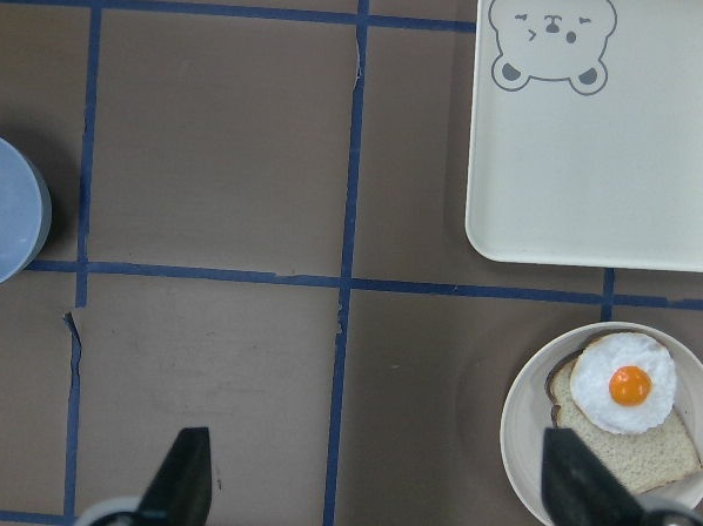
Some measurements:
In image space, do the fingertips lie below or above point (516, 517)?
above

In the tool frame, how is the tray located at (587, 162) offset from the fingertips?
right by 22.2 cm / up by 9.8 cm / forward by 34.6 cm

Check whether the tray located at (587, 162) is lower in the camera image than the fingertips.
no

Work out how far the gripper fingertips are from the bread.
roughly 44.5 cm

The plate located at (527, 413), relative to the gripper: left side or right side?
right

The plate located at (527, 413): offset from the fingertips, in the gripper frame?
right by 16.7 cm / down by 13.1 cm / forward by 32.4 cm

